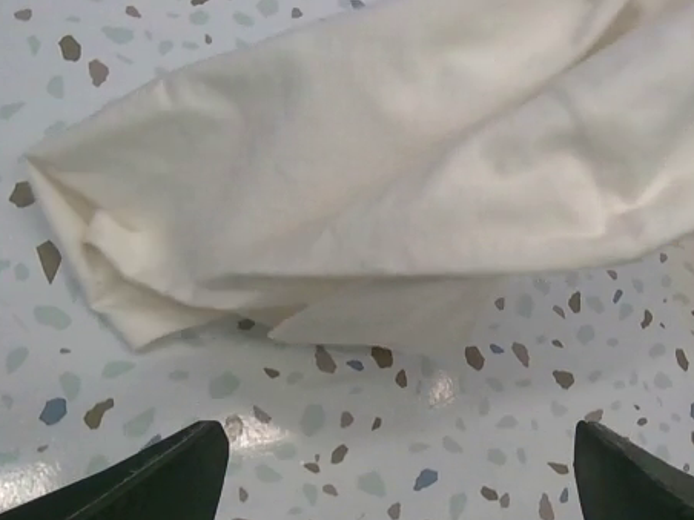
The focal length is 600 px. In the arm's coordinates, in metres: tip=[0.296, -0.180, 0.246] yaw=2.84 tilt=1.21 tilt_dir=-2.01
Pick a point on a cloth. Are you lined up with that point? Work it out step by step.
Cloth: at (337, 181)
Where the gripper would land if lowered straight down: (269, 503)
Error right in the picture ≈ 0.001 m
Error up in the picture ≈ 0.139 m
Picture right, in the arm's axes = (cos(yaw), sin(yaw)) = (cos(2.84), sin(2.84)) = (-0.955, 0.297)
Picture up, in the arm's axes = (-sin(yaw), cos(yaw)) = (-0.297, -0.955)
Move = error right * picture right + error up * picture up = 0.001 * (-0.955, 0.297) + 0.139 * (-0.297, -0.955) = (-0.042, -0.132) m
Goal = tip + move = (0.296, -0.180) + (-0.042, -0.132) = (0.254, -0.312) m
Length of the move = sqrt((-0.042)^2 + (-0.132)^2) = 0.139 m
Lined up (within 0.02 m)? 0.139 >= 0.02, so no
